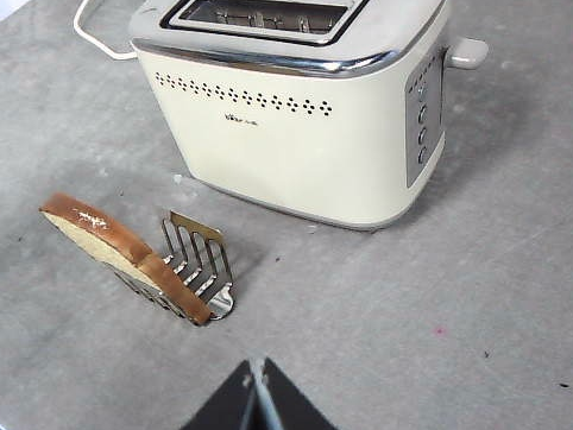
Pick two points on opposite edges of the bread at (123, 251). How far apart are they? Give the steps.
Actual span ≈ 15.6 cm
Edges: (47, 201), (208, 308)
Span in pixels = √((208 − 47)² + (308 − 201)²) = 193 px
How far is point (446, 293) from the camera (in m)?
0.43
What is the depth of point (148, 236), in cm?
55.2
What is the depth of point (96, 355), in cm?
47.7
